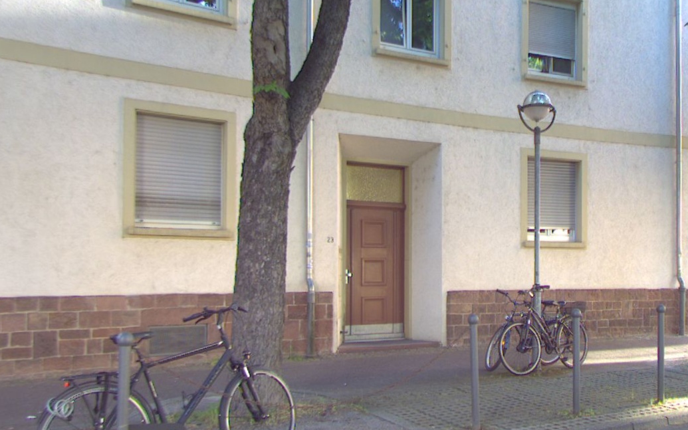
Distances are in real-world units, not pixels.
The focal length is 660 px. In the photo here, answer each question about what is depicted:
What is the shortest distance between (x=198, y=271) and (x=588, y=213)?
7294 millimetres

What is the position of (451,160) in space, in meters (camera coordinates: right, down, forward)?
(1.88, -0.92, 11.46)

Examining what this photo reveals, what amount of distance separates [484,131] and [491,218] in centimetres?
150

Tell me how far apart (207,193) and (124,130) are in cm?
133

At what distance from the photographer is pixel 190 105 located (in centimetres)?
978

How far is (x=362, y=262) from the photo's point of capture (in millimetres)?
11533

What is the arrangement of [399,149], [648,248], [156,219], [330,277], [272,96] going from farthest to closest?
[648,248] → [399,149] → [330,277] → [156,219] → [272,96]

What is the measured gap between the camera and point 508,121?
1185cm

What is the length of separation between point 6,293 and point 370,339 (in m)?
5.34

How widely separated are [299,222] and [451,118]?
3.29 m

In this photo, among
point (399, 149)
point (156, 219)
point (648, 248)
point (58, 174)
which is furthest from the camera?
point (648, 248)

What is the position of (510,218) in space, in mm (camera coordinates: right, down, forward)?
(3055, 56, 11810)

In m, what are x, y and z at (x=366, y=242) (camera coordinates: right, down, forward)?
(0.42, 0.46, 11.56)

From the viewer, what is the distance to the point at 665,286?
12532 mm

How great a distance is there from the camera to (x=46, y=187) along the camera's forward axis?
8913 mm

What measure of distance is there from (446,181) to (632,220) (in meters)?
4.17

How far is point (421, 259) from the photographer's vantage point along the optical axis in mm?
11604

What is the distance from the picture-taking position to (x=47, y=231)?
885 centimetres

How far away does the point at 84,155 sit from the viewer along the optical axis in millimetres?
9138

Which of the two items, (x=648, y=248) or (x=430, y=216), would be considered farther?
(x=648, y=248)

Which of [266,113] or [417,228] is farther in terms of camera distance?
[417,228]

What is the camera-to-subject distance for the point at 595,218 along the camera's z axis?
12322 mm

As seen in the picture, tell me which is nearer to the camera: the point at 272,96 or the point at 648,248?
the point at 272,96
